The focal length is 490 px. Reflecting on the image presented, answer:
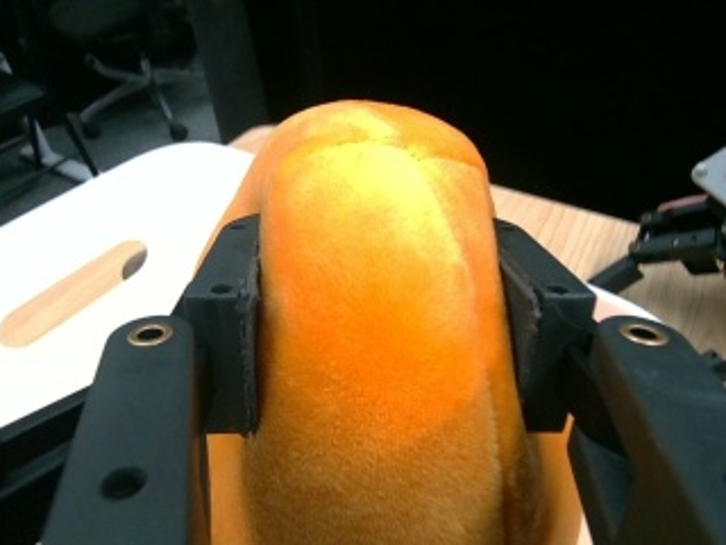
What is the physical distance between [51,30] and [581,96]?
175.1 cm

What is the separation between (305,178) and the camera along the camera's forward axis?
85mm

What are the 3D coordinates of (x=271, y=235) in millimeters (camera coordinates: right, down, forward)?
(-16, -7, 86)

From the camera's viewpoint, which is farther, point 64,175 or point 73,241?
point 64,175

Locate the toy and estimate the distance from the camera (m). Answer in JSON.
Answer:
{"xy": [380, 228], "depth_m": 0.081}

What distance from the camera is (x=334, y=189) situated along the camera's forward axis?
3.28 inches

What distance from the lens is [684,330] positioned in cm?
35.3

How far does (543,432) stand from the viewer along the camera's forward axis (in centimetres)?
8.9

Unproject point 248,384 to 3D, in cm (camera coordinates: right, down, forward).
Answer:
(-1.9, 1.8, 8.0)

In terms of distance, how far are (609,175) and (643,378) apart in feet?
2.753

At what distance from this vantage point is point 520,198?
46.2cm

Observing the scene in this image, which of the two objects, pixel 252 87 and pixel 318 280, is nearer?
pixel 318 280

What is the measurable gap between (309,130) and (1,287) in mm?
191

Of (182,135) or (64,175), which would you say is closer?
(64,175)

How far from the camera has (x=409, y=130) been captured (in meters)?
0.099

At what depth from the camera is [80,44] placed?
5.351ft

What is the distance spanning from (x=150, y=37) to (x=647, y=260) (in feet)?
6.358

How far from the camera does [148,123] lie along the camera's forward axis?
1995 millimetres
